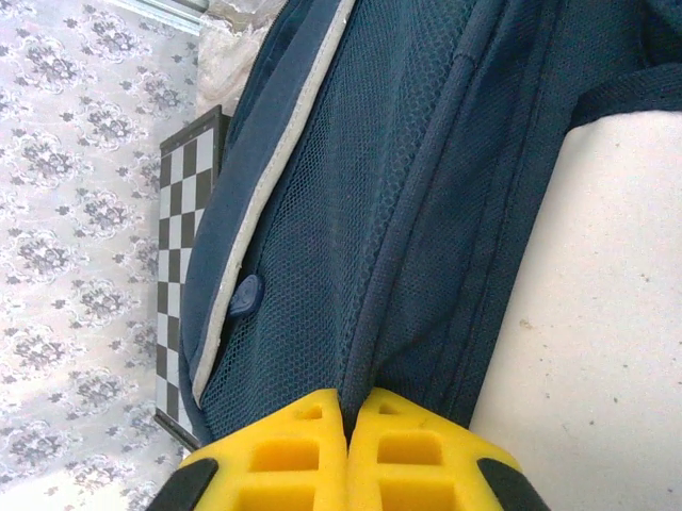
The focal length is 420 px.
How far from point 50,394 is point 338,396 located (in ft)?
1.878

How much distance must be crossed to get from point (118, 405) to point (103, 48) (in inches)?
18.53

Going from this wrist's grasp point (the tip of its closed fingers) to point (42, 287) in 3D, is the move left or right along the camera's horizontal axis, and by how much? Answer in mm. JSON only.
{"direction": "left", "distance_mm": 365}

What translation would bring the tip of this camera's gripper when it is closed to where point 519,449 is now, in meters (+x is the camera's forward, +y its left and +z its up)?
(0.001, -0.040, -0.009)

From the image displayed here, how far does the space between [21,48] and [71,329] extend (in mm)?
337

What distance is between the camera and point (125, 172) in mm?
553

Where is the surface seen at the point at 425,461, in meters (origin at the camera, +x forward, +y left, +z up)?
(0.071, -0.014, -0.036)

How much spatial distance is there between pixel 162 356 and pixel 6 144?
0.991ft

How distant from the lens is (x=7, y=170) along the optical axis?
47.3 centimetres

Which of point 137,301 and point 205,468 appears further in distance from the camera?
point 137,301

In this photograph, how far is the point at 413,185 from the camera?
82mm

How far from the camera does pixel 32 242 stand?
1.609ft

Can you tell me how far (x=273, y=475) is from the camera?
0.196ft

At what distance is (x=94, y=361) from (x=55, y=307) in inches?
3.35

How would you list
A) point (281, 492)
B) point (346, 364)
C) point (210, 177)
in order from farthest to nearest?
point (210, 177)
point (346, 364)
point (281, 492)

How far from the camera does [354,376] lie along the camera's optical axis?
8.2cm

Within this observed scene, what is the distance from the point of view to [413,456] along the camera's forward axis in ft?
0.237

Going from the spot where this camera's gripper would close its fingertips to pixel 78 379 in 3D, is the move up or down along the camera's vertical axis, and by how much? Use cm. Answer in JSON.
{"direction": "down", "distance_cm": 12.3}

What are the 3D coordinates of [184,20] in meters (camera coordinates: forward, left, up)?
(0.586, 0.225, 0.334)

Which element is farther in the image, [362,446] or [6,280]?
[6,280]

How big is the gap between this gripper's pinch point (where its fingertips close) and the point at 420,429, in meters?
0.025

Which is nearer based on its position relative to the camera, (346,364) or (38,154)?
(346,364)

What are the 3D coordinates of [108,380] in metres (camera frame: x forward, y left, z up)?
(0.549, 0.313, -0.167)

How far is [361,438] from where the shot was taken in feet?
0.228

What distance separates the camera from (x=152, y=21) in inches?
22.40

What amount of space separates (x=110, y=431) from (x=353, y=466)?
0.617 m

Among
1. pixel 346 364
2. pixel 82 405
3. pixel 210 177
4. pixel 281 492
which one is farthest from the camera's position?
pixel 82 405
